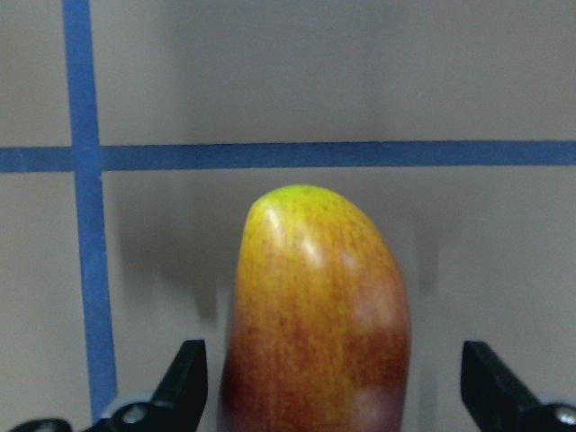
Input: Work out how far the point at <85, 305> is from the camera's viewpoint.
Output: about 16.6 centimetres
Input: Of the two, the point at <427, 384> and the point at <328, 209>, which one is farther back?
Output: the point at <427, 384>
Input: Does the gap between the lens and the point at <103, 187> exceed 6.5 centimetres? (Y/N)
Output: Y
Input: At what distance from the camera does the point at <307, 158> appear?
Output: about 16.4 centimetres
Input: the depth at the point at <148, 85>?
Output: about 15.8 centimetres
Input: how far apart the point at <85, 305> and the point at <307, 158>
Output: about 10.6 centimetres
